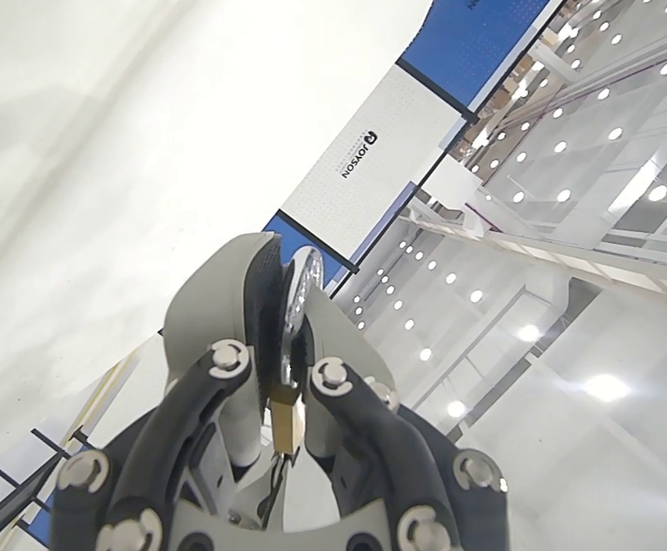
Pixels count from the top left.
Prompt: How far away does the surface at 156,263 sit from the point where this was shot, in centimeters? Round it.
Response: 27 cm

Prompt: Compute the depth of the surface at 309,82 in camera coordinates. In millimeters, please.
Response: 288 mm

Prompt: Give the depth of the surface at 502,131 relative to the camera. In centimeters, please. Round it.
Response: 858 cm

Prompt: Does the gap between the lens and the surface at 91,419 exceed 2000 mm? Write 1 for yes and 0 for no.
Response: 1

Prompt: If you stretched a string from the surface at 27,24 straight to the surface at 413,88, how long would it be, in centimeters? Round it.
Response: 316 cm

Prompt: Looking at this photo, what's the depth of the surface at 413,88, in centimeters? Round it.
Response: 290 cm

